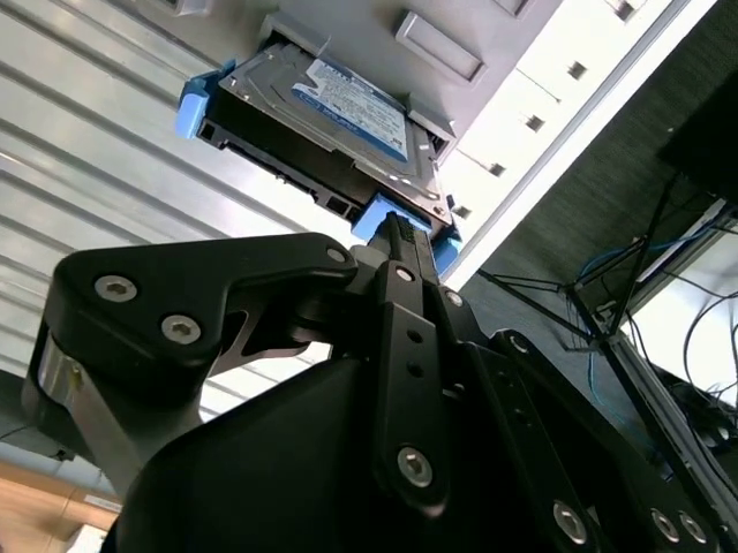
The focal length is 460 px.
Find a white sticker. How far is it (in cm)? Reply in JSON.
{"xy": [341, 95], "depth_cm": 22.4}
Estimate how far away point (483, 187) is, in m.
0.335
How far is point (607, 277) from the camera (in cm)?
125.7
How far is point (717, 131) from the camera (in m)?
1.006
